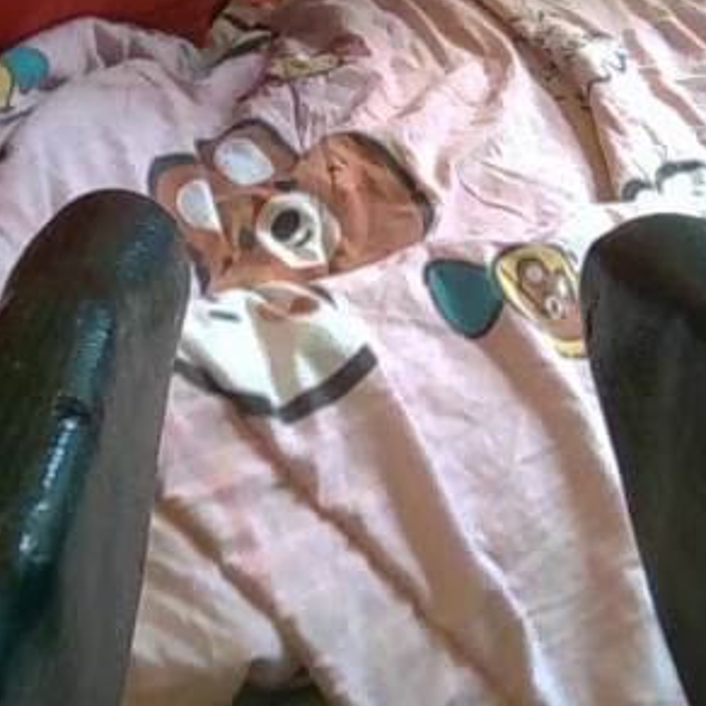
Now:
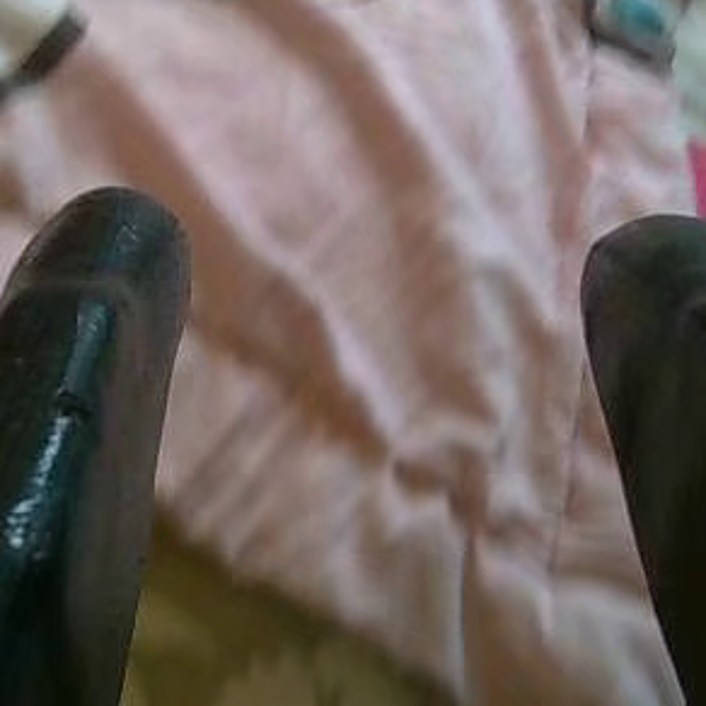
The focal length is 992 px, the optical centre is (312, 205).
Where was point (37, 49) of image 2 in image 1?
[338, 375]
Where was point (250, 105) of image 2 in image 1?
[485, 437]
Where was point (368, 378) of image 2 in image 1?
[553, 694]
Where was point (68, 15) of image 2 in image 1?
[364, 352]
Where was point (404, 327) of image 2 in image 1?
[588, 655]
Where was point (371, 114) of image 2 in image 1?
[581, 463]
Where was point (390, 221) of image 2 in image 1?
[586, 559]
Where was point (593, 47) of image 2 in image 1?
out of view
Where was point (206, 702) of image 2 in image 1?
out of view
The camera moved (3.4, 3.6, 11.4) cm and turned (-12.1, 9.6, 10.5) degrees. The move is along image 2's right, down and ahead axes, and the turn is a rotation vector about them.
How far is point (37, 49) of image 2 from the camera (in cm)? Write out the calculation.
In image 1: (338, 375)
Lens distortion: small
Corrected for the turn = (338, 375) rotated by (12.1, -9.6, -10.5) degrees = (183, 173)
Shift in x = 183 − 37 = 146 px
Pixels from centre = 183 − 312 = -129 px
Depth = (focal length × move right − pixels from centre × move ahead) ÷ shift = (992 × 3.4 − (-129) × 11.4) ÷ 146 = (3372.8 − (-1470.6)) ÷ 146 = 4843.4 ÷ 146 = 33.2 cm
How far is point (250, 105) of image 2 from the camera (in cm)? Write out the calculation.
In image 1: (485, 437)
Lens distortion: small
Corrected for the turn = (485, 437) rotated by (12.1, -9.6, -10.5) degrees = (334, 203)
Shift in y = 203 − 105 = 98 px
Pixels from centre = 203 − 205 = -2 px
Depth = (focal length × move down − pixels from centre × move ahead) ÷ shift = (992 × 3.6 − (-2) × 11.4) ÷ 98 = (3571.2 − (-22.8)) ÷ 98 = 3594 ÷ 98 = 36.7 cm
